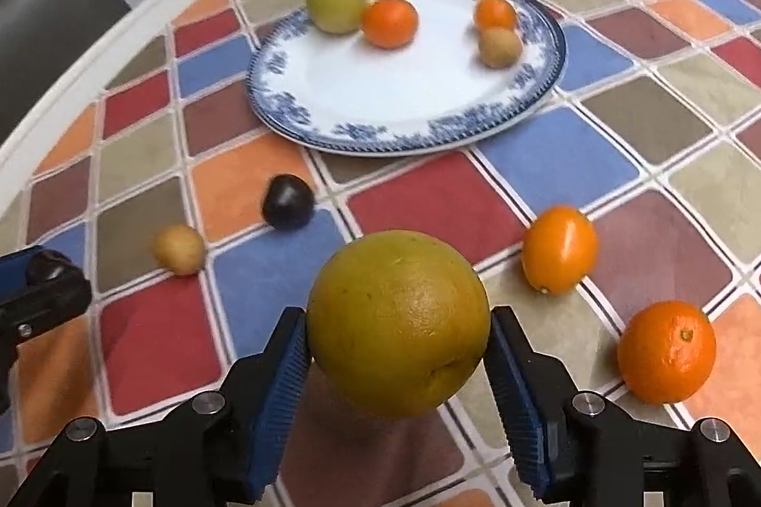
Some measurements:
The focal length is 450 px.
<question>If the oval orange fruit at [560, 249] were picked up and set down right beside the yellow-green citrus at [400, 324], would it have moved mostly toward the camera or away from the camera?
A. toward the camera
B. away from the camera</question>
<answer>A</answer>
<question>Suppose the oval orange fruit at [560, 249] was accidentally set down in the yellow-green citrus at [400, 324]'s spot. To return it, should it go left or right in this view?
A. left
B. right</question>
<answer>B</answer>
<question>From this camera angle, which side of the oval orange fruit at [560, 249] should you avoid searching to find the yellow-green citrus at [400, 324]: left or right?
A. right
B. left</question>
<answer>A</answer>
<question>Towing the yellow-green citrus at [400, 324] and the oval orange fruit at [560, 249] away from the lens together, is the yellow-green citrus at [400, 324] the trailing one?
A. yes
B. no</question>
<answer>A</answer>
